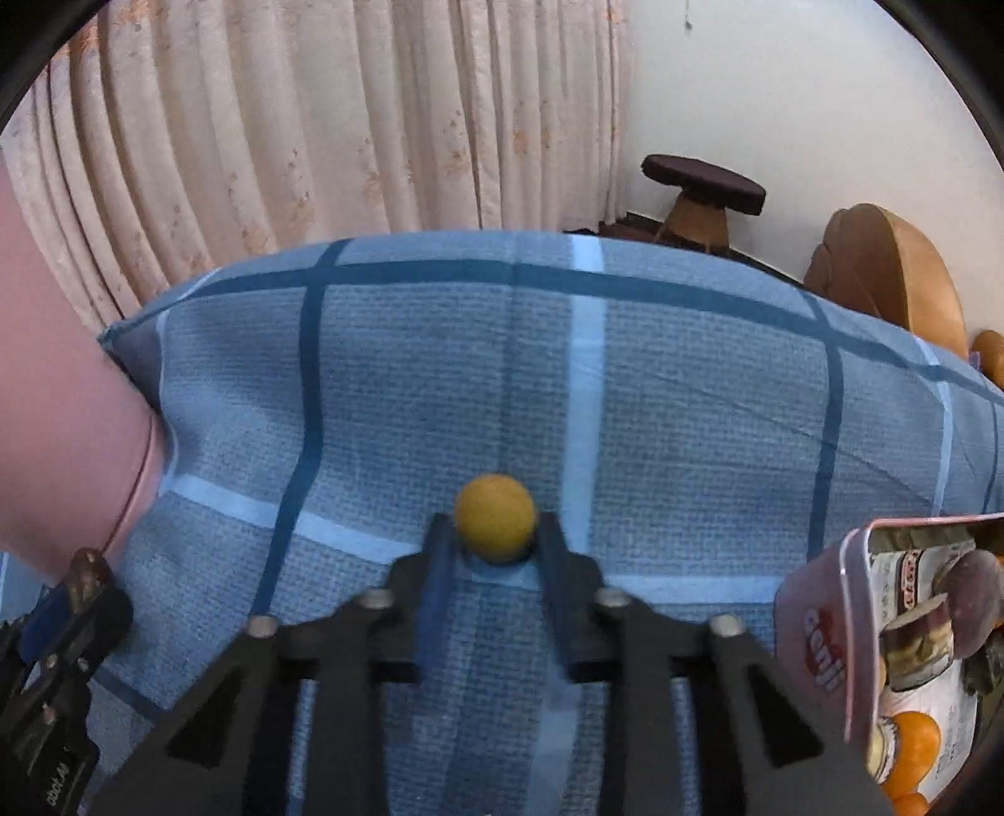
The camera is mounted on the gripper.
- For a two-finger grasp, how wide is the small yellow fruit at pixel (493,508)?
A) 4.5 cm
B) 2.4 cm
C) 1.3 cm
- B
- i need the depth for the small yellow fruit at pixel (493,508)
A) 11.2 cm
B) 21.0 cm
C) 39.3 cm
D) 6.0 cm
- A
